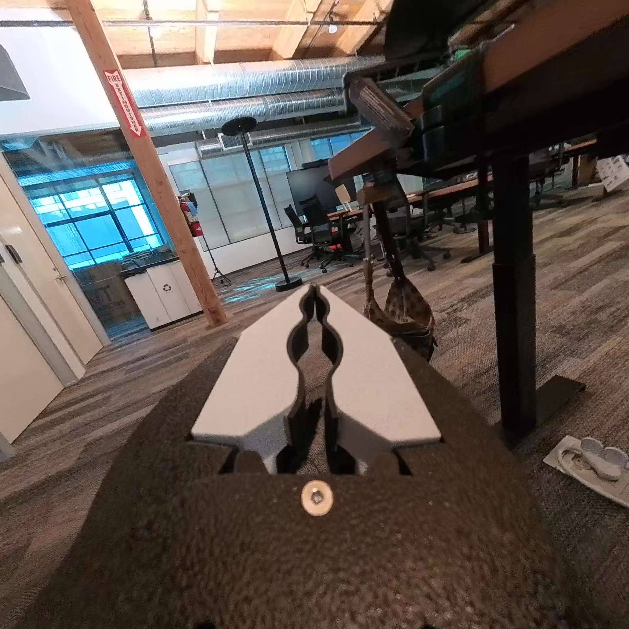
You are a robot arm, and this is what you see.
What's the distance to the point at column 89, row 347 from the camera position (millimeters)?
2907 millimeters
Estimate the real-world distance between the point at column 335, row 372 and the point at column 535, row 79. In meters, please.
0.289 meters
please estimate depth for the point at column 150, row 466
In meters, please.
0.058 meters
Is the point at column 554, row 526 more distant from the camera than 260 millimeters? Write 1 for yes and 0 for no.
1
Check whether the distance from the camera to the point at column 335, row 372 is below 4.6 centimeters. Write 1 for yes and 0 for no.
0
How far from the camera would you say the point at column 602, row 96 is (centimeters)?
22.6 centimeters
